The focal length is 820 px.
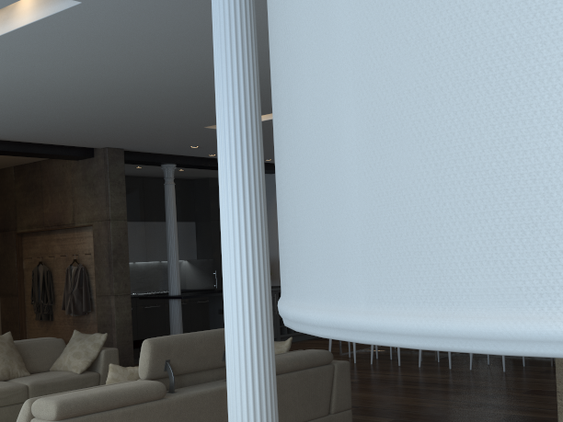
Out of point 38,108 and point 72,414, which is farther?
point 38,108

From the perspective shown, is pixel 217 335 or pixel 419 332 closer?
pixel 419 332

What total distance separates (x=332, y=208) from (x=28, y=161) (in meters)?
12.3

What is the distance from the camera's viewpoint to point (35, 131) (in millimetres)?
9551

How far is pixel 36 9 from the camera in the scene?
538 cm

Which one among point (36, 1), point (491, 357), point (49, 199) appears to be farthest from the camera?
point (49, 199)

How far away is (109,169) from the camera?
11.0m

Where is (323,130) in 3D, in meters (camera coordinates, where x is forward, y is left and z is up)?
(0.44, -0.02, 0.04)

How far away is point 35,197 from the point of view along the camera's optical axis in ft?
40.1

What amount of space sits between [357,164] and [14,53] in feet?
20.3

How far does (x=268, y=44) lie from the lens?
6.14 metres

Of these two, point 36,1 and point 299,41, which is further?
point 36,1

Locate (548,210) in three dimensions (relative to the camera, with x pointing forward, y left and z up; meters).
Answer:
(0.32, -0.11, 0.00)

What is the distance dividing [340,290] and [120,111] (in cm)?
839

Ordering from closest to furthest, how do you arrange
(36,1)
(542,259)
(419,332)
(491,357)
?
(542,259)
(419,332)
(36,1)
(491,357)

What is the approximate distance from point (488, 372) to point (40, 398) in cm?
585

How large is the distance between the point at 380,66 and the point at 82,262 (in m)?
11.6

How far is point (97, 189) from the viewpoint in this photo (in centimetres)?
1118

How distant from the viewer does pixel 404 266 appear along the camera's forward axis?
376mm

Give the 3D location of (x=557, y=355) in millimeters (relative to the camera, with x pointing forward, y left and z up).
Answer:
(316, -110, -57)

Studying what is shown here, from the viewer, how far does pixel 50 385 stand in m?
7.66

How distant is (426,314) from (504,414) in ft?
22.4

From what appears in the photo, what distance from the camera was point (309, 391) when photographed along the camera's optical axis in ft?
19.3
